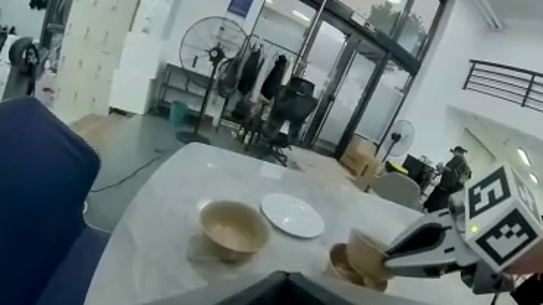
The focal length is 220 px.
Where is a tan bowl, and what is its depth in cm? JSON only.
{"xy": [231, 228], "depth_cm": 37.3}
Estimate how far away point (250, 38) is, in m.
3.089
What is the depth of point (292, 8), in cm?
321.9
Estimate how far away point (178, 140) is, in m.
2.402
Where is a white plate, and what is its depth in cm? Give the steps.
Pixel: (291, 216)
Endpoints: (262, 201), (323, 232)
Span in the image = √((323 - 262)² + (232 - 201)²) = 68 px
True span ≈ 15.7 cm
Distance from the camera = focal length · true span / span in the image = 220 · 15.7 / 68 = 50.8 cm
